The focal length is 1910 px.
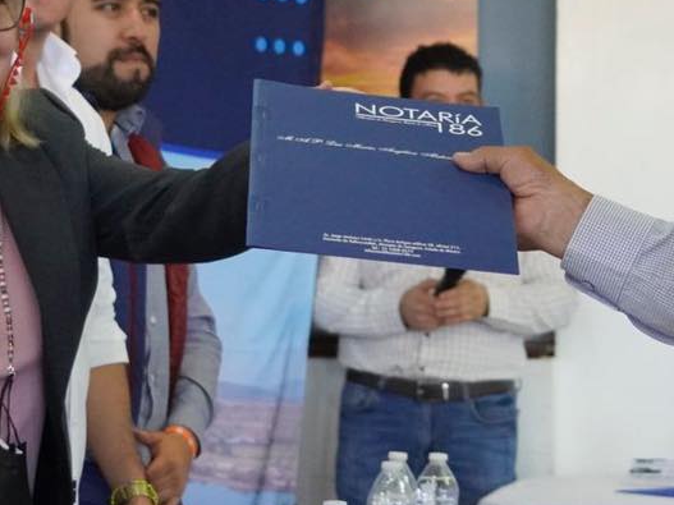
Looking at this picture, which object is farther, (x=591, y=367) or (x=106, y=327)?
(x=591, y=367)

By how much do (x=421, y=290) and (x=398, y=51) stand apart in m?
1.16

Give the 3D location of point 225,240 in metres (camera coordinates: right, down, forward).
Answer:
(-0.15, -0.02, 2.65)

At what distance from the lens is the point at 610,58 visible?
6.31 metres

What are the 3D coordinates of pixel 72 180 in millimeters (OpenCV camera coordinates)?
(-367, -99, 2646)

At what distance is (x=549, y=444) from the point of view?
632 cm

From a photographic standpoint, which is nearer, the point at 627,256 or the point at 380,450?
the point at 627,256

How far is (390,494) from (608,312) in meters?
3.08

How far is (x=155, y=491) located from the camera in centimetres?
316

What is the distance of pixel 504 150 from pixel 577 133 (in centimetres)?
395

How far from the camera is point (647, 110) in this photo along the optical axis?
629cm

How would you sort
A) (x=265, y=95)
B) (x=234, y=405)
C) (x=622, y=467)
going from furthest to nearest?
1. (x=622, y=467)
2. (x=234, y=405)
3. (x=265, y=95)

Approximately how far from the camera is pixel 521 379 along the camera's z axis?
5915 millimetres

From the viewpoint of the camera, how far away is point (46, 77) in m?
3.54

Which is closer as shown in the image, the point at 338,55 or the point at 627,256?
the point at 627,256

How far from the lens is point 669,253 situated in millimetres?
2363

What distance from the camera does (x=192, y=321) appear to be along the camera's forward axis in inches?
159

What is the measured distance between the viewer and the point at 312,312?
5.70m

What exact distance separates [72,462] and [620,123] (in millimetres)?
3996

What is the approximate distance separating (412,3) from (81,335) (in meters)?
4.16

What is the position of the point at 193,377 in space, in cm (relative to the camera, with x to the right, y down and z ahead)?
(-30, 26, 397)

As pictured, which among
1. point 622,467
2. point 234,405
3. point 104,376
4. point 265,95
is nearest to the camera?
point 265,95

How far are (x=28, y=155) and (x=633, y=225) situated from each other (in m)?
0.83
